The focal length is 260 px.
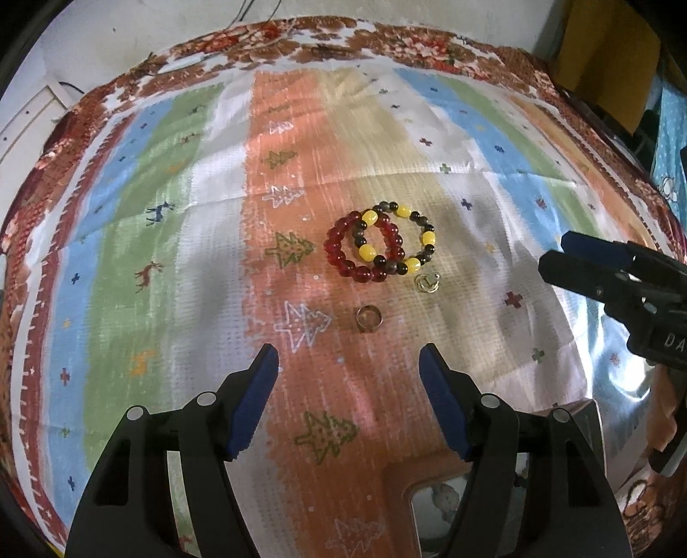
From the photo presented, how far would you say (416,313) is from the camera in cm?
20.3

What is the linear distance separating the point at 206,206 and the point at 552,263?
0.29m

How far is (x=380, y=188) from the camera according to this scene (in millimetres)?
263

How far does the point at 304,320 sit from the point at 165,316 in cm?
12.0

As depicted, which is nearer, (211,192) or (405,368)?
(405,368)

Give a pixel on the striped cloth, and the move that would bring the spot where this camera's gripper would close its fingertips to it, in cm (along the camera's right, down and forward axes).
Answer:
(129,257), offset (-22.4, -6.1, 7.1)

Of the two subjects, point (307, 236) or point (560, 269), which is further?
point (307, 236)

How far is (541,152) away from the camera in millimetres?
371

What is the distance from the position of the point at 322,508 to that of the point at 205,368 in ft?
0.42

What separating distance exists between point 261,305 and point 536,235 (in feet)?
1.02

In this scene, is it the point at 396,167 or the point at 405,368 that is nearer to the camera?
the point at 405,368

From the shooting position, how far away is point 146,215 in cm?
22.6

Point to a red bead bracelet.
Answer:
[340,256]

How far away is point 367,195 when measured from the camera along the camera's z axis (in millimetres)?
258

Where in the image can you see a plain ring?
[369, 317]

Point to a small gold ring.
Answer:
(427, 282)

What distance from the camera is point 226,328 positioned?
0.18 m

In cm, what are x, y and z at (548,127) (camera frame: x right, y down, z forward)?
(54.2, -42.5, 46.5)

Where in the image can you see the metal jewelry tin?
(434,507)

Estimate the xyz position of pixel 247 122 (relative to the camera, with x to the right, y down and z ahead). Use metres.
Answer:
(-0.146, -0.234, 0.314)

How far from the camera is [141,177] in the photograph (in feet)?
0.84

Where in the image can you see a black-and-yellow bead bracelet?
(419,240)

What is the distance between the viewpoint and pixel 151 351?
16.5 centimetres
